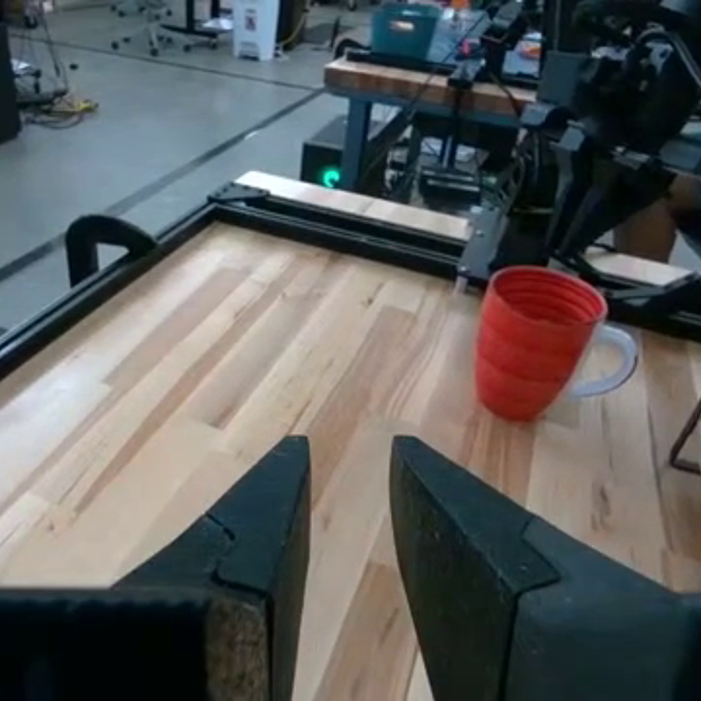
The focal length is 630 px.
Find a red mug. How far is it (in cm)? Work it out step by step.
Position in the image: (518, 386)
Endpoints: (478, 343), (635, 343)
Span in pixels = 635 - 478 = 157 px
True span: about 11.6 cm
Distance = focal length * true span / span in pixels = 630 * 11.6 / 157 = 46.5 cm
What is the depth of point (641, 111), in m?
0.421
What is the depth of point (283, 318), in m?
0.615
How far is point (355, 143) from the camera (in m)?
1.731
